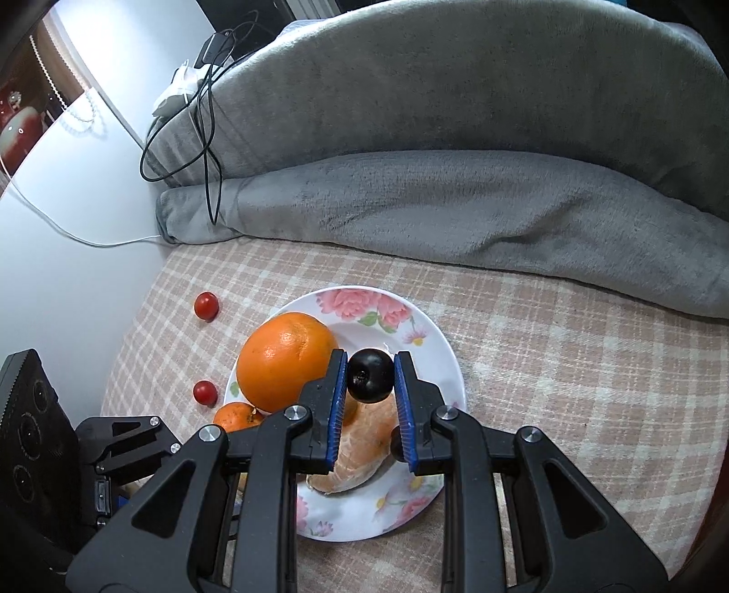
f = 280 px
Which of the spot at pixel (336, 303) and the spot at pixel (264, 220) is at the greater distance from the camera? The spot at pixel (264, 220)
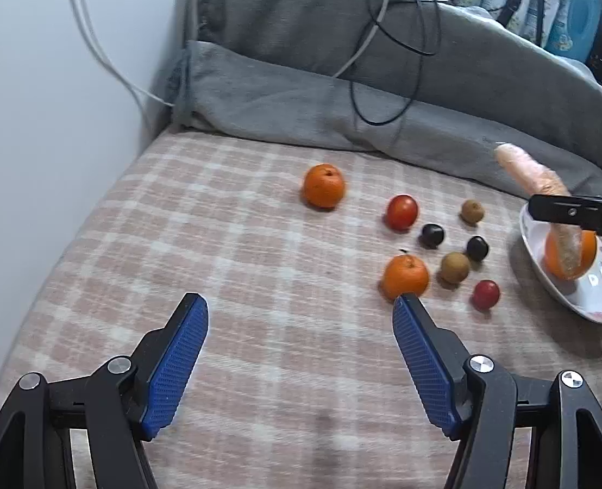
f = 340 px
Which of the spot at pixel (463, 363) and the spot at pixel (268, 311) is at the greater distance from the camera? The spot at pixel (268, 311)
